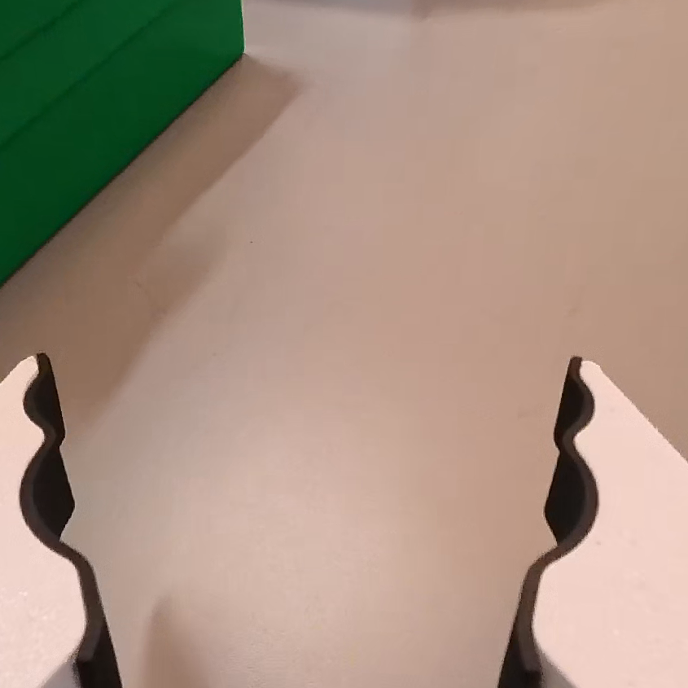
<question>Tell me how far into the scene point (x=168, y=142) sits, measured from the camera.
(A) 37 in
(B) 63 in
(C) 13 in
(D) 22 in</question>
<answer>C</answer>
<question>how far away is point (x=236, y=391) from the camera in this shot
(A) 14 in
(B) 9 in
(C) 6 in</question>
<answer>B</answer>
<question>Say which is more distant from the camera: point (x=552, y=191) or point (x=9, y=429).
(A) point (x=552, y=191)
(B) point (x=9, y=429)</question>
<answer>A</answer>
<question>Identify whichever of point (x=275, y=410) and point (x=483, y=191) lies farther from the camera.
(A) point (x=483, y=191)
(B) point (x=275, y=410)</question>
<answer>A</answer>
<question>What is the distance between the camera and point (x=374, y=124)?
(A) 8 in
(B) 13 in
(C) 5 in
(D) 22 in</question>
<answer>B</answer>
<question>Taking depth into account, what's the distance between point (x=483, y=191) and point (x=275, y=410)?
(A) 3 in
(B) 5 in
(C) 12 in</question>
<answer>B</answer>
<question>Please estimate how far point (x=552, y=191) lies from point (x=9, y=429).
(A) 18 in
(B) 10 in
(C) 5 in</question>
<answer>B</answer>
